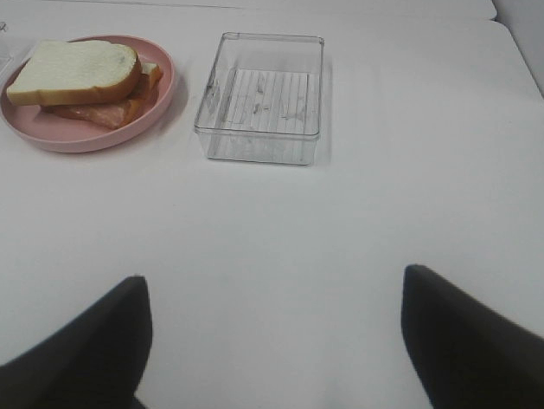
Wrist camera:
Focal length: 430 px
Prompt: Next, the distance between the surface at <451, 117> and the surface at <269, 145>.
Response: A straight line from the surface at <451, 117> to the surface at <269, 145> would be 23.4 cm long.

Prompt: Find a sandwich. Give the pixel, then the depth in centimetres.
Response: <80, 78>, 48.4 cm

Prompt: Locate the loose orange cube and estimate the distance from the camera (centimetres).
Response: There isn't a loose orange cube in this view.

Prompt: Not the pixel distance, the real one: how far is the surface at <537, 92> from the surface at <108, 144>?
Response: A straight line from the surface at <537, 92> to the surface at <108, 144> would be 53.0 cm long.

